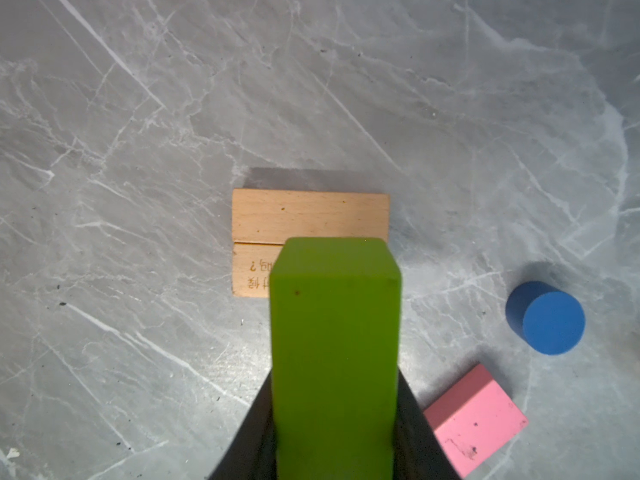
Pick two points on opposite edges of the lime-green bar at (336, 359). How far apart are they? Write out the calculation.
Physical size ~ 2.9 cm
Opposite edges: (272, 359), (397, 359)
Apparent size = 397 - 272 = 125 px
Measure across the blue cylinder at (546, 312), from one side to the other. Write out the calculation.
Physical size ~ 2.9 cm
Opposite edges: (530, 346), (558, 289)
Apparent size = sqrt((558 - 530)**2 + (346 - 289)**2) = 64 px
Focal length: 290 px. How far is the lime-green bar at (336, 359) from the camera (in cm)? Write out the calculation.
Depth = focal length * physical size / apparent size = 290 * 2.9 / 125 = 6.7 cm
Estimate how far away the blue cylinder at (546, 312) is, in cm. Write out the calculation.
Depth = focal length * physical size / apparent size = 290 * 2.9 / 64 = 13.1 cm
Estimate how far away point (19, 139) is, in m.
0.153
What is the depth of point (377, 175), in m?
0.150
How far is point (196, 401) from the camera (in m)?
0.162
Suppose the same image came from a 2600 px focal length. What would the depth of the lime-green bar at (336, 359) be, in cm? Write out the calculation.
Depth = focal length * physical size / apparent size = 2600 * 2.9 / 125 = 60.3 cm
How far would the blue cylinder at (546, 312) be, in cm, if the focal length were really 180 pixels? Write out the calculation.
Depth = focal length * physical size / apparent size = 180 * 2.9 / 64 = 8.2 cm
